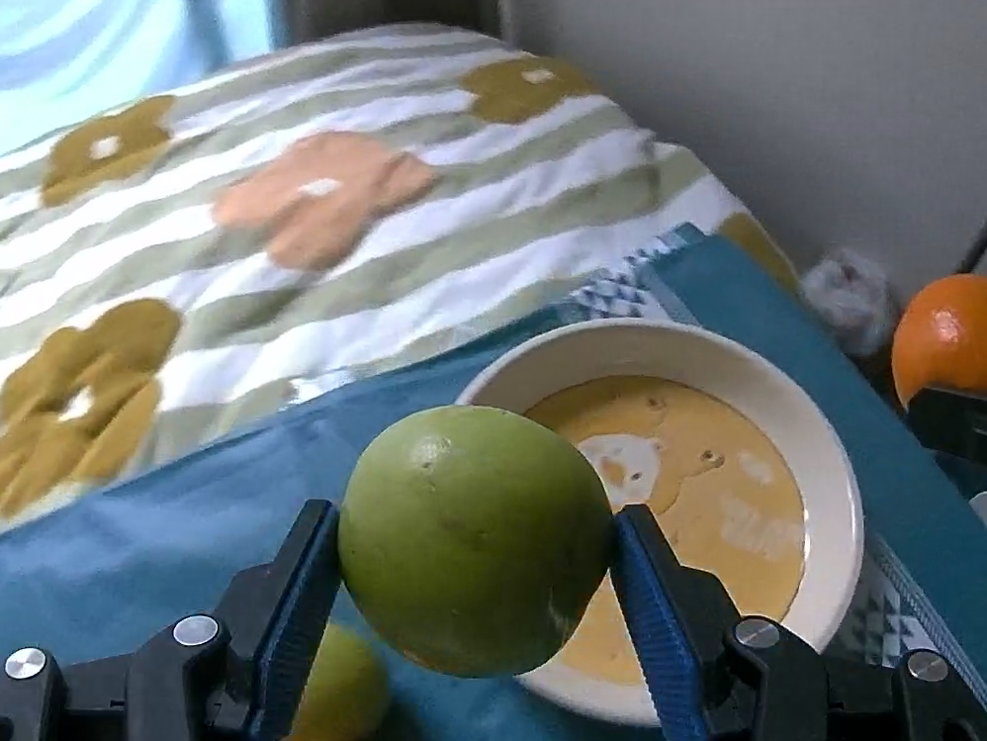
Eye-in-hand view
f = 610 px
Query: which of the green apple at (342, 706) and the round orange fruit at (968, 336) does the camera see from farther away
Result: green apple
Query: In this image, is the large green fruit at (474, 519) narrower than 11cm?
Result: Yes.
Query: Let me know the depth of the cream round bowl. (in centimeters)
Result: 30.6
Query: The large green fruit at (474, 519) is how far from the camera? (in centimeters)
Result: 9.7
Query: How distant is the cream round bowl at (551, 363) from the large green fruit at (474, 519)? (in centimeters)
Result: 21.4
